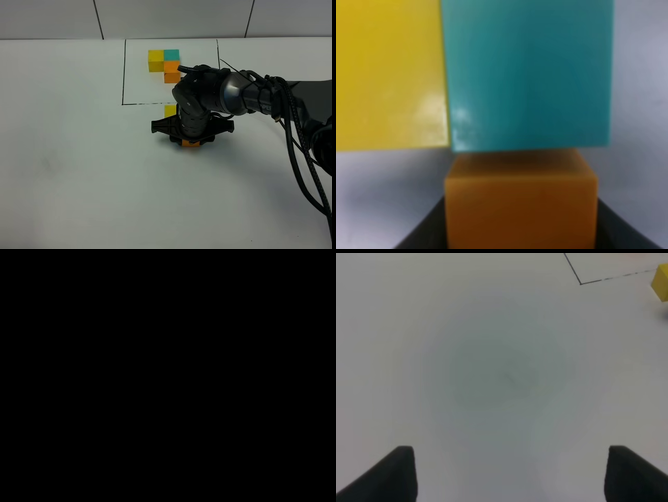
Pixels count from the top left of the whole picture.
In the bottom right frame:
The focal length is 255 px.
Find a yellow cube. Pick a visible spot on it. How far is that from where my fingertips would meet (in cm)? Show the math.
Where the fingertips would meet: pixel (513, 452), depth ≈ 11.7 cm
Yellow cube: pixel (661, 282), depth ≈ 42.8 cm
Ahead = object depth - fingertip depth = 42.8 - 11.7 = 31.1 cm
Right of the fingertips ≈ 26.0 cm
Down from the fingertips ≈ -17.7 cm
Total distance = √(ahead² + right² + down²) = √(31.1² + 26.0² + (-17.7)²) = 44.2 cm
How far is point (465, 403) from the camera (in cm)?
34.9
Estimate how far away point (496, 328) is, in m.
0.417
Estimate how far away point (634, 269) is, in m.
0.476
